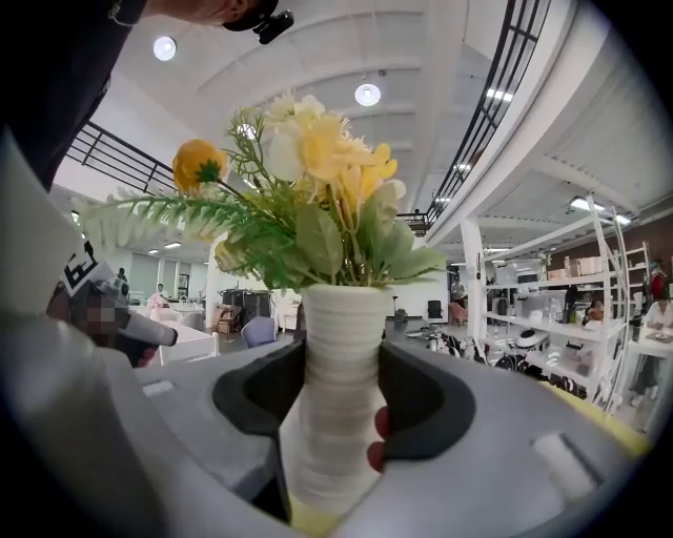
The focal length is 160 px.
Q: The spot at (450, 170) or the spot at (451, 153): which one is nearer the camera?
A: spot at (450, 170)
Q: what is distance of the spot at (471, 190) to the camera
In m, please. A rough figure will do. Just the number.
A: 1.9
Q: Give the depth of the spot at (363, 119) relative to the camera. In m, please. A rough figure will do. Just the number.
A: 3.9
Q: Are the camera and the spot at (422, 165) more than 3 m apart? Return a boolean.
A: True
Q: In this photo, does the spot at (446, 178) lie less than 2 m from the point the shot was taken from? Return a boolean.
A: False
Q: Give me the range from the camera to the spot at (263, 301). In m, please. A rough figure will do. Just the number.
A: 3.4
